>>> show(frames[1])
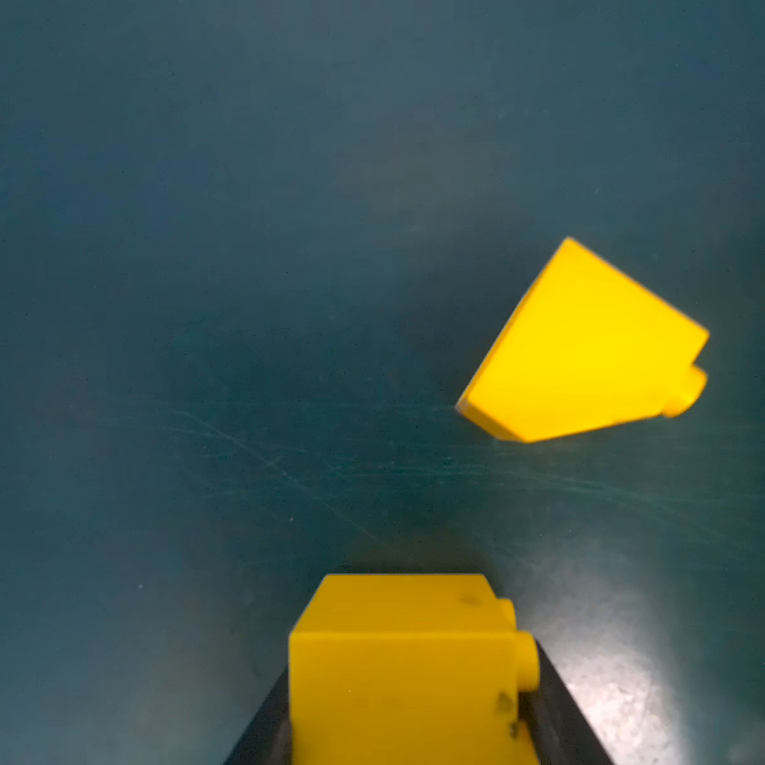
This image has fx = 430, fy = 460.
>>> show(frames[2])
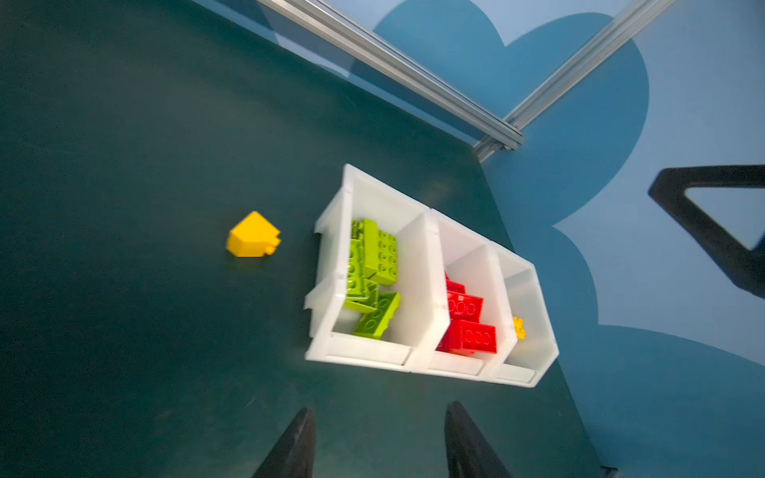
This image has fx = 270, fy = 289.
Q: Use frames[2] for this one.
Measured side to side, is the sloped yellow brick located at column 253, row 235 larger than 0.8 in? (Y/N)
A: Y
